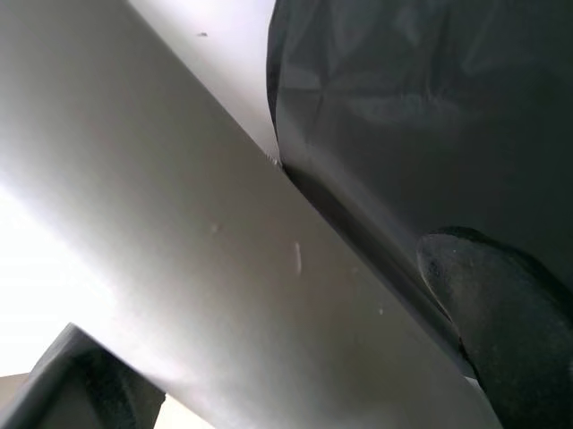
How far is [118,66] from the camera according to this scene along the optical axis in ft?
0.23

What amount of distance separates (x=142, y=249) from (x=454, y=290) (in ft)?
0.22

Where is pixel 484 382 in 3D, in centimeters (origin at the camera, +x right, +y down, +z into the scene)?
(4.0, 3.5, 7.0)

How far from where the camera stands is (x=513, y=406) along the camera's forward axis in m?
0.07

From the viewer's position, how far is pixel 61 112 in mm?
66

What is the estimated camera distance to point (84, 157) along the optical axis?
0.214 feet

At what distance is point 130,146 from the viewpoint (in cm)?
6.7

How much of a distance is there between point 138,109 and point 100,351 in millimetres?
44

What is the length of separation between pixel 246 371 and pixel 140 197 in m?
0.04

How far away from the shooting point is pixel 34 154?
0.07 metres

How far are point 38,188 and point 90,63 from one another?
0.98 inches

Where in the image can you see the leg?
(179, 249)

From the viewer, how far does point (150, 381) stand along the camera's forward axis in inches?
2.59

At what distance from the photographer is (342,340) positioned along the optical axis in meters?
0.07

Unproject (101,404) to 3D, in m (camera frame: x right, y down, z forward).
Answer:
(-0.031, 0.034, 0.061)
